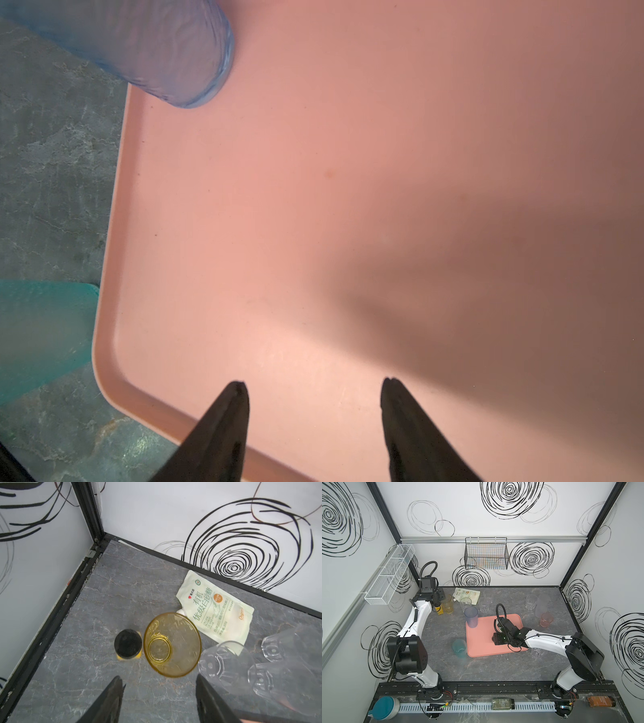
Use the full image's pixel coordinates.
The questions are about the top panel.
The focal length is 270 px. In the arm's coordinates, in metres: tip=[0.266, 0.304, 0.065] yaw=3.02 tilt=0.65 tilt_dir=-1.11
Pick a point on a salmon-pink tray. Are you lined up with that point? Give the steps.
Salmon-pink tray: pixel (353, 188)
Where the gripper would land if it went straight down: (348, 346)
Gap right in the picture ≈ 0.005 m
Gap up in the picture ≈ 0.078 m
Picture right, in the arm's axes = (cos(yaw), sin(yaw)) = (cos(3.02), sin(3.02)) = (-0.993, 0.121)
Picture up, in the arm's axes = (-sin(yaw), cos(yaw)) = (-0.121, -0.993)
Move = gap right × picture right + gap up × picture up = 0.005 × (-0.993, 0.121) + 0.078 × (-0.121, -0.993) = (-0.014, -0.077) m
Target = tip + move = (0.266, 0.304) + (-0.014, -0.077) = (0.252, 0.227) m
Length of the move = √((-0.014)² + (-0.077)²) = 0.078 m
Lined up (within 0.02 m)? 0.078 ≥ 0.02, so no
